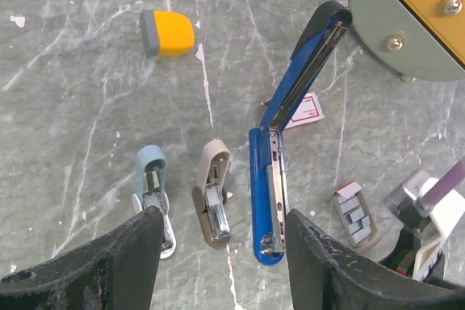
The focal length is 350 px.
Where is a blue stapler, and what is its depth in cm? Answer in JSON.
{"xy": [329, 23], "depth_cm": 29.4}
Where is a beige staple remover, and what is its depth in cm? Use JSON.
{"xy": [208, 194], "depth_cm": 34.4}
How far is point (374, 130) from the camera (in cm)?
50.0
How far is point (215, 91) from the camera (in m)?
0.40
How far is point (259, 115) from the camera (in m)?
0.42
